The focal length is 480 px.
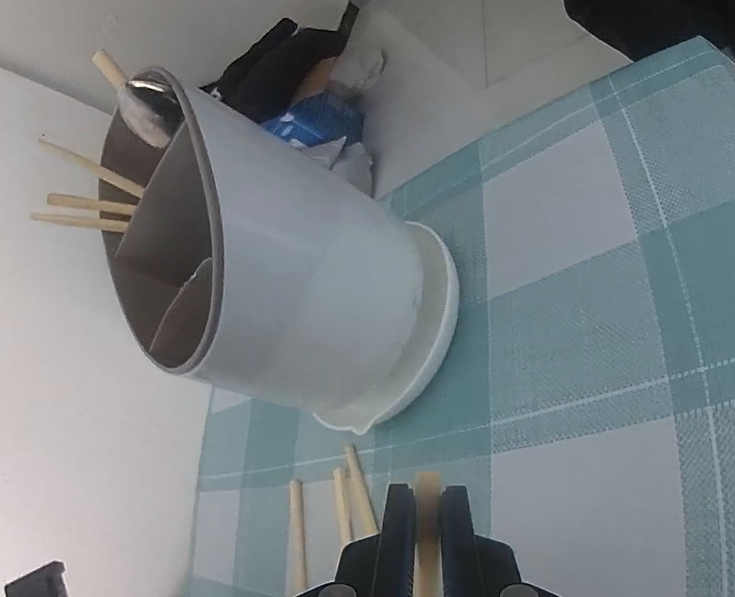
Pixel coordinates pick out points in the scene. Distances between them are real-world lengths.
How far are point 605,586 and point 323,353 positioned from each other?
5.29 inches

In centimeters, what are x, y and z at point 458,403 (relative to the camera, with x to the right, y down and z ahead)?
(3.9, 4.5, 20.2)

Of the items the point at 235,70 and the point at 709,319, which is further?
the point at 235,70

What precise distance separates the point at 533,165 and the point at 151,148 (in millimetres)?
187

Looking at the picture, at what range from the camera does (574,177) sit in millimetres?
201

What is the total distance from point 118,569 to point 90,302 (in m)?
0.621

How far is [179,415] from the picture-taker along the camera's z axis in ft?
3.644

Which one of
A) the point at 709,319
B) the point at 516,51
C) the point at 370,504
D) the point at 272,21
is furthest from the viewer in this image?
the point at 272,21

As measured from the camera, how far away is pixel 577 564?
0.130m

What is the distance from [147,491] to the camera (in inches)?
39.00

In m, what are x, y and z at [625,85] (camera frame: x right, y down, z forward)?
(0.120, -0.110, 0.196)

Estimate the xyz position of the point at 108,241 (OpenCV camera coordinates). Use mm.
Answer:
(-137, -34, 230)

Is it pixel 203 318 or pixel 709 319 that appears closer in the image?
pixel 709 319

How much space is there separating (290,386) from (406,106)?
1.269 metres

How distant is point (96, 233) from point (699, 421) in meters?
1.267

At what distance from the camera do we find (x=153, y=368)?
3.606ft

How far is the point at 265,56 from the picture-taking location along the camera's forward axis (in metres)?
1.271

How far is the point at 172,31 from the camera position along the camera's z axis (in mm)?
1430

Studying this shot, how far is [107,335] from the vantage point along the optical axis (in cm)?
104.6

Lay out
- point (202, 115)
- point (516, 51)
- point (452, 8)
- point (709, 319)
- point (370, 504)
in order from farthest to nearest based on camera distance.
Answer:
point (452, 8) > point (516, 51) > point (370, 504) > point (202, 115) > point (709, 319)

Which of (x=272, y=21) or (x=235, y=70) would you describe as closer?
(x=235, y=70)

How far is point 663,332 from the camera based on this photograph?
141mm

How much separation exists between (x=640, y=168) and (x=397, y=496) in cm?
16.2
